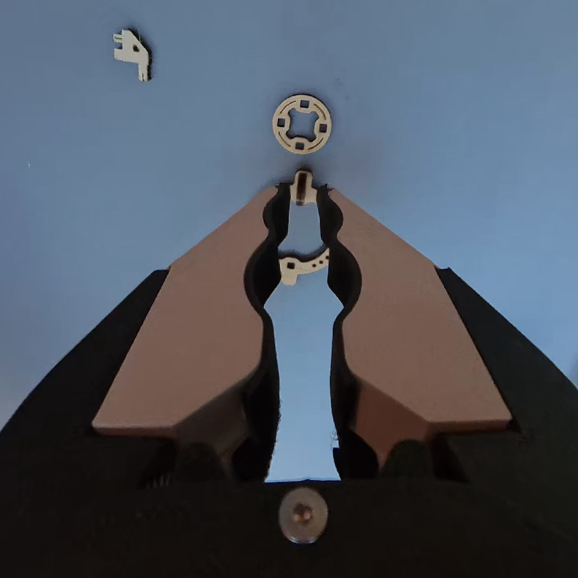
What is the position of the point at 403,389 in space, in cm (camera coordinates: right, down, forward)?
(1.9, 1.6, 7.2)

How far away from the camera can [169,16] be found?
13.2cm

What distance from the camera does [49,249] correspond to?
190 millimetres

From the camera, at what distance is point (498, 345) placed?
7.7 cm

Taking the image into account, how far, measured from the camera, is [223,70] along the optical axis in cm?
14.0

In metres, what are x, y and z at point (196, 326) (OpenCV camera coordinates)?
(-0.018, 0.006, 0.084)

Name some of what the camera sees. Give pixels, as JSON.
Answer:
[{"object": "small wooden ring", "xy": [301, 123]}]

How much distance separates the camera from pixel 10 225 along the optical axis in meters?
0.185

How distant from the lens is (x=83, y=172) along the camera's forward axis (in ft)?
0.549

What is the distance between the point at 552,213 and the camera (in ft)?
0.524

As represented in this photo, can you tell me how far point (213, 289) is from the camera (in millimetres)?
92
